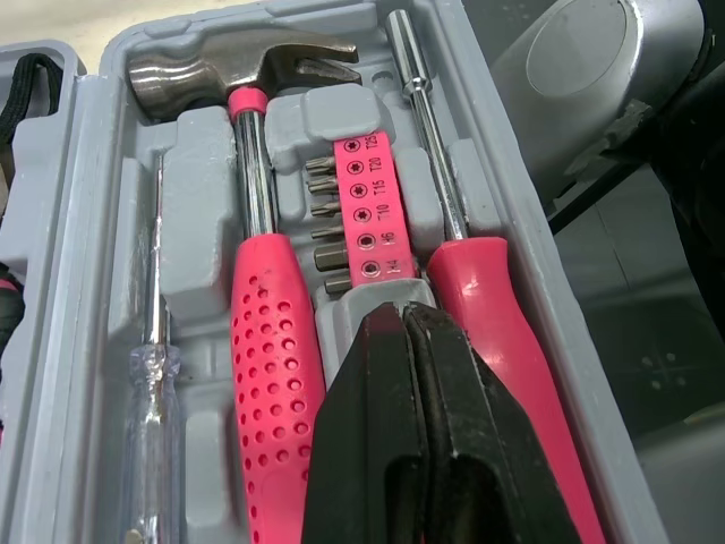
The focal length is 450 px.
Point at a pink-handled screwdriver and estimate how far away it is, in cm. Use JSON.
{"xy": [469, 266], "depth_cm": 10.9}
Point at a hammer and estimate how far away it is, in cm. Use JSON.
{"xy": [238, 68], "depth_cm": 13.7}
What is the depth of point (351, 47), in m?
0.142
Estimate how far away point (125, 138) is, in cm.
13.2
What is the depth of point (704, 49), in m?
0.217
